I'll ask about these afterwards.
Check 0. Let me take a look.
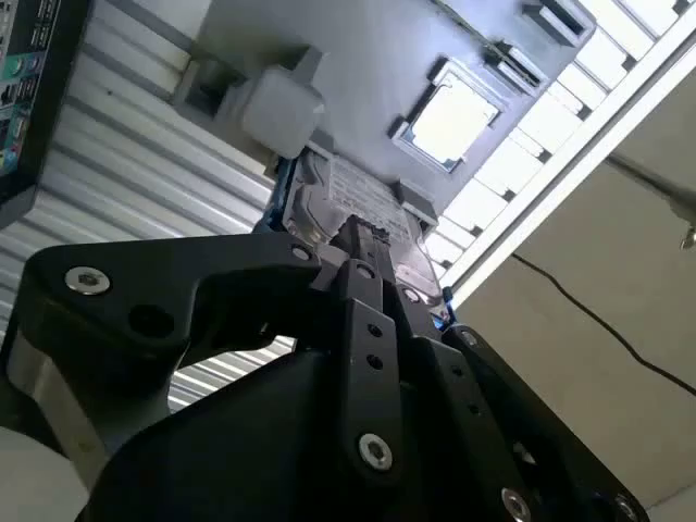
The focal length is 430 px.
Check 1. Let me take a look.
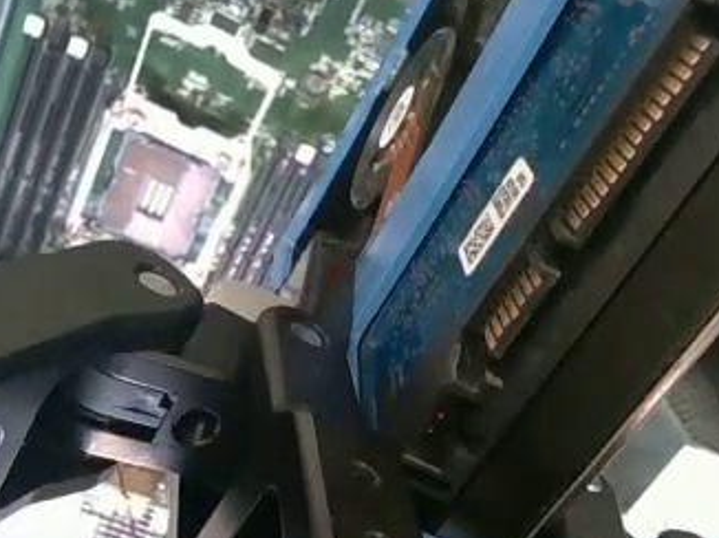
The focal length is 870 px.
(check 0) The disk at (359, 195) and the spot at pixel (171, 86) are 158 mm apart.
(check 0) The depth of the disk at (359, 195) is 272 mm.
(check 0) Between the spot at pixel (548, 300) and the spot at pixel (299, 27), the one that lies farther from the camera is the spot at pixel (548, 300).
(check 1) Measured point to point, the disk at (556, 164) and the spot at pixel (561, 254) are 10 mm apart.
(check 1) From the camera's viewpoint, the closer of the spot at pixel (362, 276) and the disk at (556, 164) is the disk at (556, 164).
